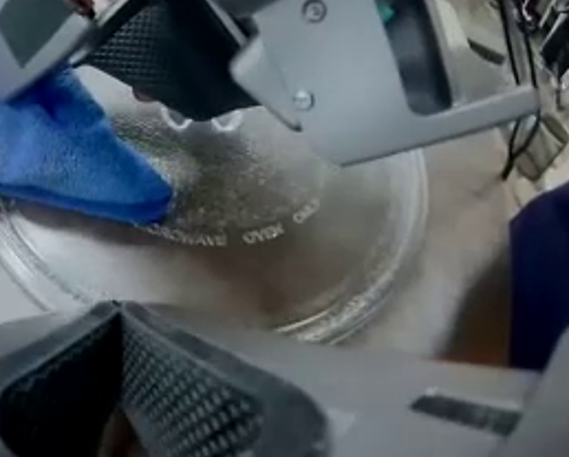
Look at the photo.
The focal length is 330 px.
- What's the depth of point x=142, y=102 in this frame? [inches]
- ~6.3 in
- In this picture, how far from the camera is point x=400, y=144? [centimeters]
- ~11.4 cm
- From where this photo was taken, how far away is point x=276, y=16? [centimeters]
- ~8.4 cm
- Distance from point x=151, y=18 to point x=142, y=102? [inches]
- ~2.5 in
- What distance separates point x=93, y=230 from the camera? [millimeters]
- ~121 mm
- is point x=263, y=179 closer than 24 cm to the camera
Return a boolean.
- true
